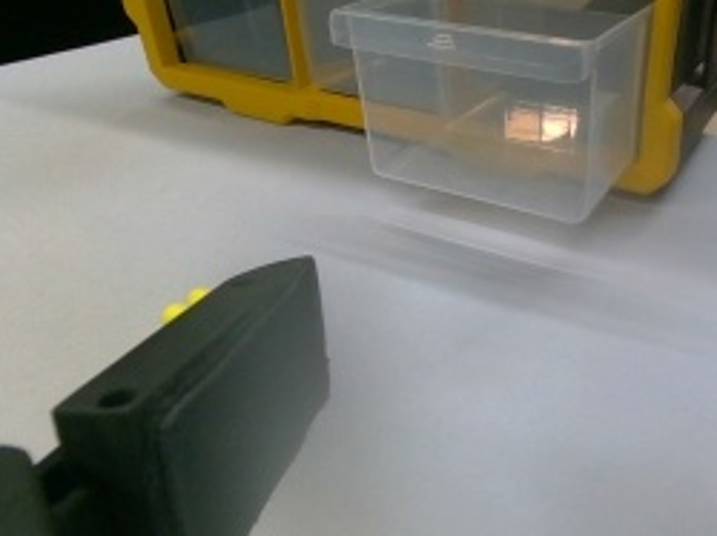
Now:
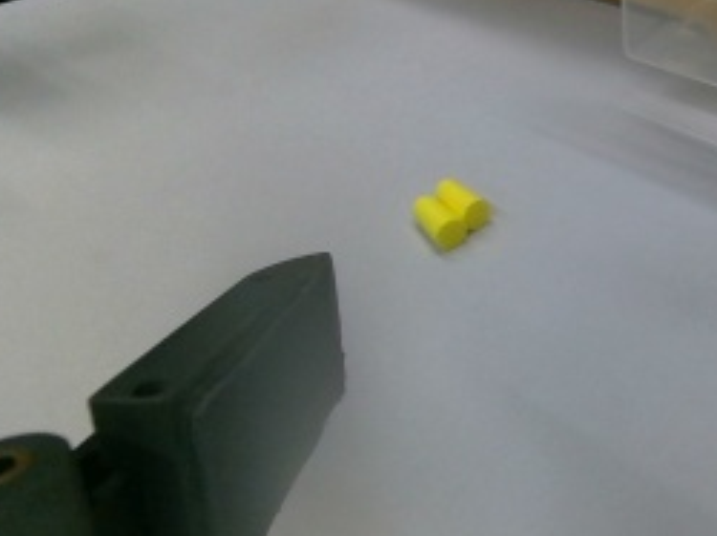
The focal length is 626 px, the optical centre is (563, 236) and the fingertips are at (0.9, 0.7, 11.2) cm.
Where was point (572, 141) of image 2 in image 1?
[328, 249]
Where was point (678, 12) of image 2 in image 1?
[422, 139]
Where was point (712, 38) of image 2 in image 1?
[454, 159]
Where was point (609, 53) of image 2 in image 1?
[369, 177]
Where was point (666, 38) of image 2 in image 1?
[410, 158]
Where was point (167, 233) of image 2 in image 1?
out of view
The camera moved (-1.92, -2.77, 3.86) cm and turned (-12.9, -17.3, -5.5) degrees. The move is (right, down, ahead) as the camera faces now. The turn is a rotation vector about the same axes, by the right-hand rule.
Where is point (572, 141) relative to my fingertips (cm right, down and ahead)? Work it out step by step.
Same point in image 1: (328, 249)
Lens distortion: small
With the camera's turn undone = (328, 249) rotated by (12.9, 17.3, 5.5) degrees = (531, 96)
Disparity in y = 96 - 141 = -45 px
Pixels from centre = 96 - 236 = -140 px
Depth = (focal length * move down - pixels from centre * move ahead) / disparity = (626 * (-2.77) - (-140) * 3.86) / (-45) = (-1734.02 - (-540.4)) / (-45) = -1193.62 / (-45) = 26.5 cm
Right of the camera = (x - centre x) * depth / focal length = (572 - 563) * 26.5 / 626 = 0.4 cm
Down from the camera = (y - centre y) * depth / focal length = (141 - 236) * 26.5 / 626 = -4.0 cm
From the fingertips = (right, down, depth) - fingertips = (0.4, -4.0, 26.5) - (0.9, 0.7, 11.2) = (-0.5, -4.7, 15.3) cm
Would the fingertips close on that exact spot? no
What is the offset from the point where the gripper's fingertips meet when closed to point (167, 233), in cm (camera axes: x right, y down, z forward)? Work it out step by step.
Same point in image 1: out of view, so can't triangulate
Depth by eye ~ 24.2 cm
Right of the camera ~ -15.5 cm
Down from the camera ~ -0.1 cm
From the fingertips = (right, down, depth) - fingertips = (-15.5, -0.1, 24.2) - (0.9, 0.7, 11.2) = (-16.4, -0.8, 13.0) cm
Would the fingertips close on that exact spot? no
